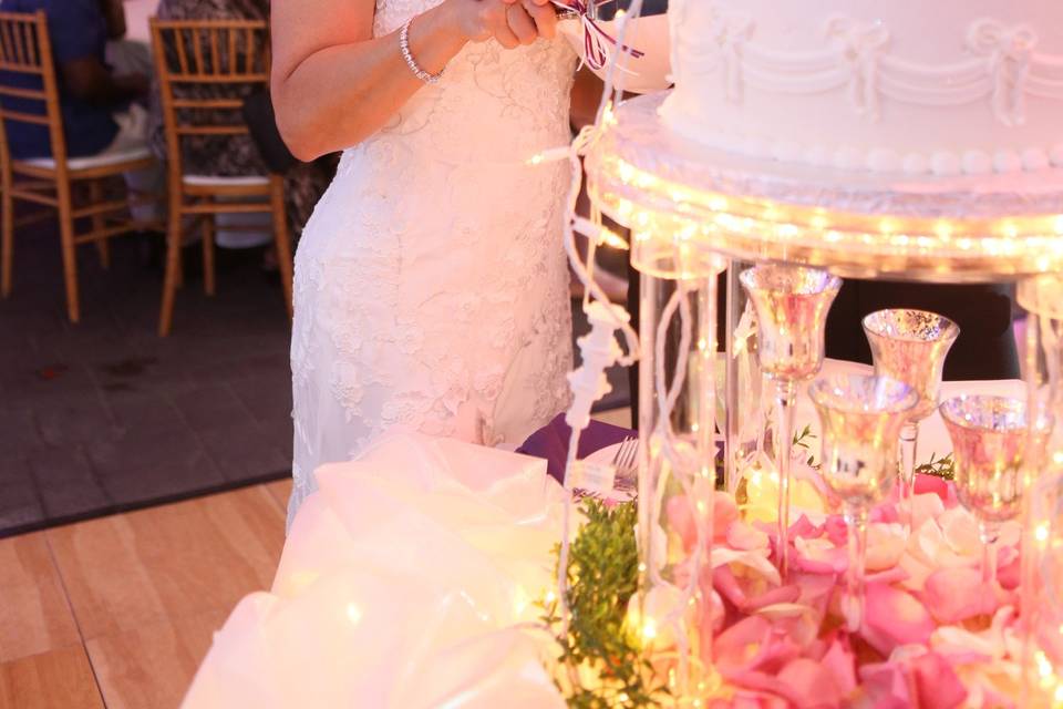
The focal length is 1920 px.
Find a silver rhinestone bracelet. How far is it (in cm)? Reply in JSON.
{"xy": [411, 59], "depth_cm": 220.5}
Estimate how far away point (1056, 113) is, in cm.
160.3
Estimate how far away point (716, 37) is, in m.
1.65
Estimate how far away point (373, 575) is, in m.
1.84
